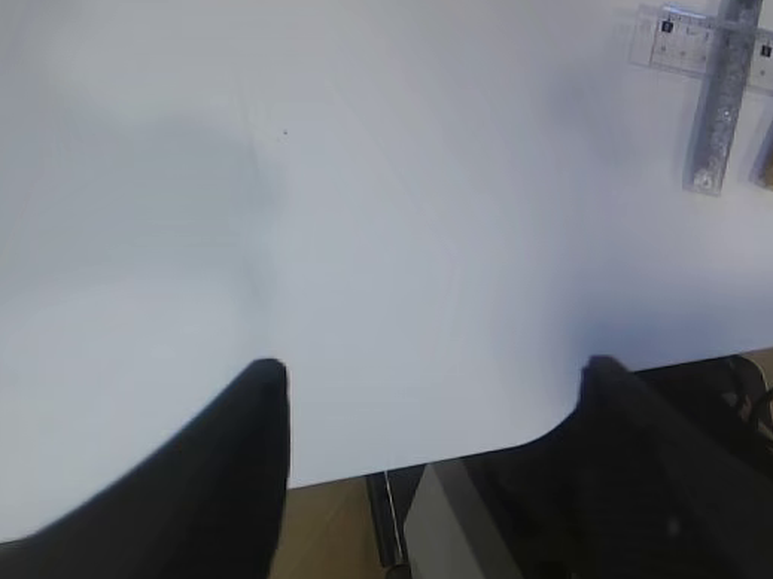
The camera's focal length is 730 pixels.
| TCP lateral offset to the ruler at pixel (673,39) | Right: 119 millimeters |
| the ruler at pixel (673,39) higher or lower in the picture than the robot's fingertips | Higher |
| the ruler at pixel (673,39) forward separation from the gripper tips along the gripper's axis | 264 millimeters |
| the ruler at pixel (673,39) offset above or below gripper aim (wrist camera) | Up: 24 millimeters |
